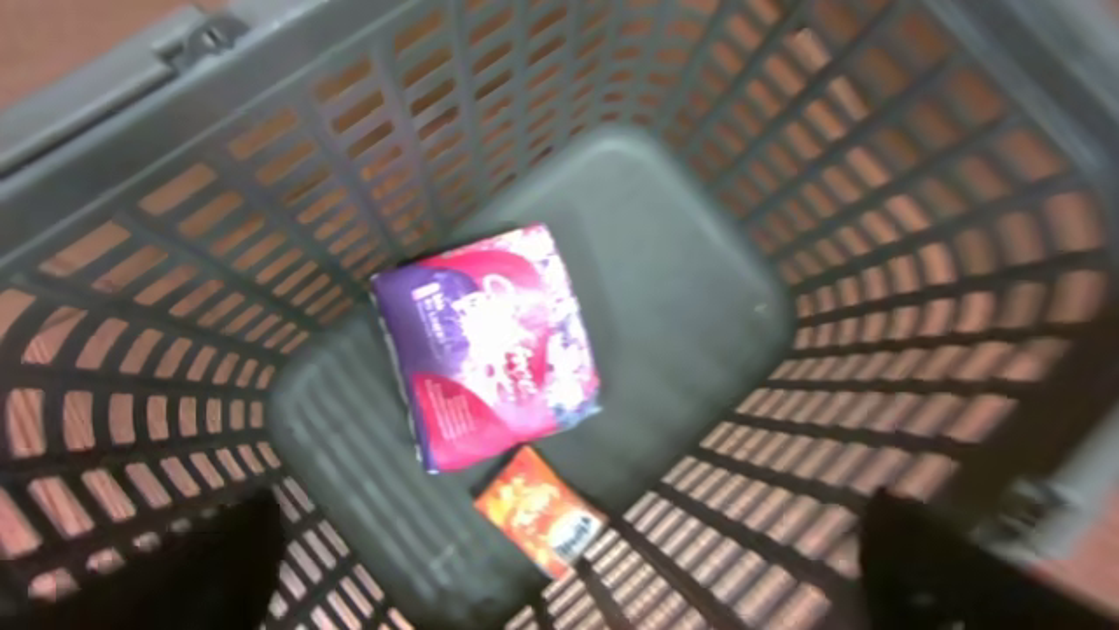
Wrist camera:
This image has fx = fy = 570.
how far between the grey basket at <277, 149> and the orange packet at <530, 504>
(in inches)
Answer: They're about 10.0 inches apart.
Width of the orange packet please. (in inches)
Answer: Approximately 1.9 inches.
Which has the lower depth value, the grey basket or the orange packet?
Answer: Going with the grey basket.
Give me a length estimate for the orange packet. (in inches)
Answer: I make the orange packet about 2.9 inches.
